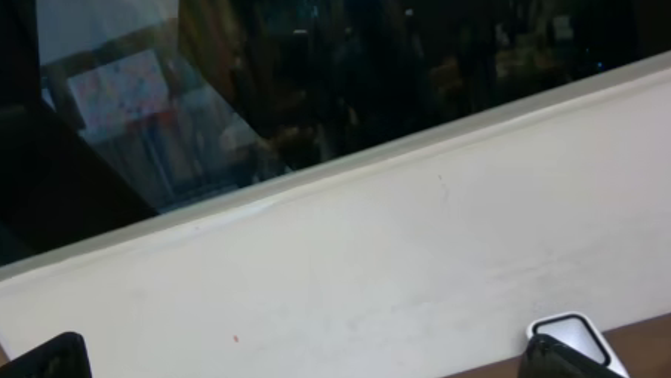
### How far is the spot at pixel (x=424, y=83) from me, looking through this camera?
[a] 42.6 centimetres [b] 67.1 centimetres [c] 166.9 centimetres [d] 105.9 centimetres
b

### Based on this photo, what's the distance between the spot at pixel (x=311, y=196) and the spot at pixel (x=542, y=227)?
[a] 73.2 centimetres [b] 33.2 centimetres [c] 49.3 centimetres [d] 22.4 centimetres
b

### Any idea how far the spot at pixel (x=181, y=148) is from the spot at pixel (x=662, y=221)?
[a] 69.2 centimetres [b] 37.9 centimetres
a

### distance from the spot at pixel (x=159, y=171) to the spot at pixel (x=424, y=83)?
[a] 78.7 centimetres [b] 157.9 centimetres [c] 19.6 centimetres [d] 39.3 centimetres
d

### I'm checking: the spot at pixel (x=181, y=148) further than 30 centimetres from the camera?
[a] No [b] Yes
b

